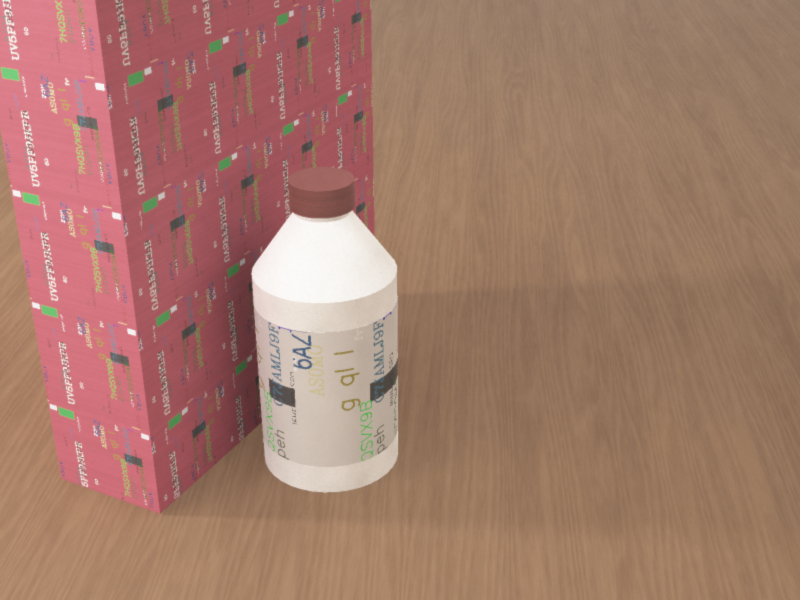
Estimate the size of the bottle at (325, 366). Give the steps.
Real size ~ 15.6 cm
Edge pixels: (321, 167), (329, 491)
Size in the image = sqrt((329 - 321)**2 + (491 - 167)**2) = 324 px
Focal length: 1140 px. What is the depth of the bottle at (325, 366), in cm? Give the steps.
Depth = focal length * real size / size in the image = 1140 * 15.6 / 324 = 54.9 cm
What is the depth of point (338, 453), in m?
0.539
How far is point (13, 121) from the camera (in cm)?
47.0
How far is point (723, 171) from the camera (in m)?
0.927
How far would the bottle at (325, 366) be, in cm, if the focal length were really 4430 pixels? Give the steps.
Depth = focal length * real size / size in the image = 4430 * 15.6 / 324 = 213.3 cm
